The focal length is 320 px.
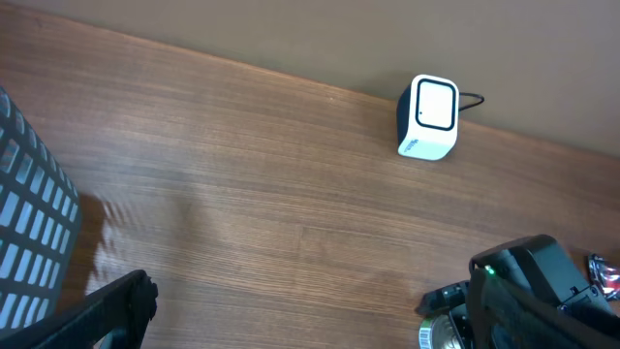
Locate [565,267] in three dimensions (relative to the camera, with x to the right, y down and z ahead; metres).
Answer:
(0.215, 0.078, 0.263)

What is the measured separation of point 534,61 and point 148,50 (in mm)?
649

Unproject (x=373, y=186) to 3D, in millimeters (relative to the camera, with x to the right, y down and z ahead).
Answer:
(103, 19, 517)

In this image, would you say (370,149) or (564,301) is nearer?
(564,301)

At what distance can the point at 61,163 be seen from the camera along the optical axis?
1.411 ft

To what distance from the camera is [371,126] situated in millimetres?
570

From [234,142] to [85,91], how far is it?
9.57 inches

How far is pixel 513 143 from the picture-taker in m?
0.627

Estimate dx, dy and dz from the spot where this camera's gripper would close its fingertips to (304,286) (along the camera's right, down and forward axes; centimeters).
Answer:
(-0.8, 11.8, 33.3)

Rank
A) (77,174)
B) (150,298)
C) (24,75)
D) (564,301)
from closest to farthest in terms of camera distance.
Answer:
(150,298) → (564,301) → (77,174) → (24,75)

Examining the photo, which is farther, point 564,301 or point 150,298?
point 564,301

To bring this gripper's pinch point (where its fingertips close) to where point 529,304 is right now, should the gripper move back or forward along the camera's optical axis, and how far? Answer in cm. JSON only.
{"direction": "back", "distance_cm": 2.6}

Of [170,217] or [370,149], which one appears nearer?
[170,217]

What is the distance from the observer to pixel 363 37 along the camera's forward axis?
50.9cm

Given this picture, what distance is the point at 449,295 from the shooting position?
38.0cm

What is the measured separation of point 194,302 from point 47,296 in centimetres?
14.8

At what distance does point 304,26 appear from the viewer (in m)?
0.505

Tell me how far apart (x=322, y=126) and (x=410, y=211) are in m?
0.206

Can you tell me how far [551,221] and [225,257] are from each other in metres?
0.572

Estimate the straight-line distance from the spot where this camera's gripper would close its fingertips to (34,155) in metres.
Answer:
0.306

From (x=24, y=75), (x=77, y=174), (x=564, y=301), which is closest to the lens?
(x=564, y=301)

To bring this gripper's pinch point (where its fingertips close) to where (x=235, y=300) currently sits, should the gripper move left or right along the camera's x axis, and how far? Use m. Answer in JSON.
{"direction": "left", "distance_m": 0.096}

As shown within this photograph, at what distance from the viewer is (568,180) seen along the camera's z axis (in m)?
0.617

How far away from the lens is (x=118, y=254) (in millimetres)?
397

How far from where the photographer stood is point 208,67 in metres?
0.552

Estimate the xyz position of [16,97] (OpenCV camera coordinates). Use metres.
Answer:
(-0.432, -0.114, 0.457)

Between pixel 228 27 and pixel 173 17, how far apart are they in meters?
0.090
